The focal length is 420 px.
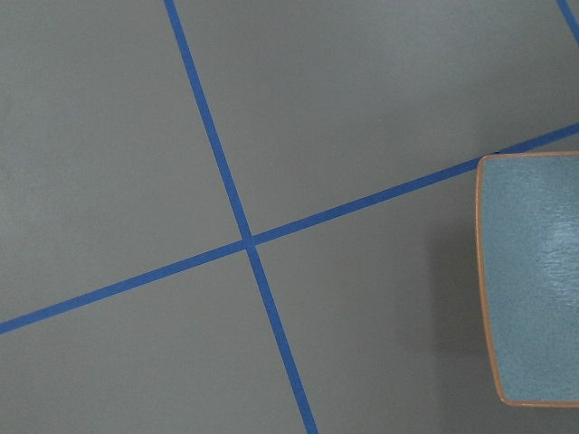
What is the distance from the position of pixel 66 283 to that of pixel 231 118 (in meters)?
0.233

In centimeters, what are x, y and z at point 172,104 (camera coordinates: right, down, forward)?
(-12.3, -12.0, 44.1)

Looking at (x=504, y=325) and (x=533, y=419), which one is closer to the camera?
(x=504, y=325)

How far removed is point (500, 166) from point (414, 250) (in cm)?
11.0

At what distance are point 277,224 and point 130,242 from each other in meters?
0.147

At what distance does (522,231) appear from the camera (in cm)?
36.0

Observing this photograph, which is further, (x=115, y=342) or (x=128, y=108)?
(x=128, y=108)

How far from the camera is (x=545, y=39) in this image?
1.463ft

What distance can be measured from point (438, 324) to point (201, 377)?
232 millimetres

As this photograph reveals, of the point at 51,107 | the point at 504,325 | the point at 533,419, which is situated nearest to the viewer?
the point at 504,325

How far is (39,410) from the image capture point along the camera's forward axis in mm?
396

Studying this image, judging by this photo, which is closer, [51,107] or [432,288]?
[432,288]

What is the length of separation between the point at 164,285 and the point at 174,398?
0.349 ft

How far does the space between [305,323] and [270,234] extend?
0.304 feet

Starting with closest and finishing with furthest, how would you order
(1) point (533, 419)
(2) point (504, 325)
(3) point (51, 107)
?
(2) point (504, 325), (1) point (533, 419), (3) point (51, 107)

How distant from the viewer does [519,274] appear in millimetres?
358

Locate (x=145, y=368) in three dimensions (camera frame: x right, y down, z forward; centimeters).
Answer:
(-13.8, 14.3, 40.0)

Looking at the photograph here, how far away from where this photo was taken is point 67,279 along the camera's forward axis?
1.360 ft

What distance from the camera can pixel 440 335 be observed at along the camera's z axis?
40.2 centimetres

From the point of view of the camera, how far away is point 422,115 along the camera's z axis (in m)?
0.435

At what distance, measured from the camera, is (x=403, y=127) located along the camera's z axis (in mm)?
433

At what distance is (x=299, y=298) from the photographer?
40.9 cm

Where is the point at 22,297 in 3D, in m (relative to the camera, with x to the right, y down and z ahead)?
(-0.263, 0.078, 0.413)
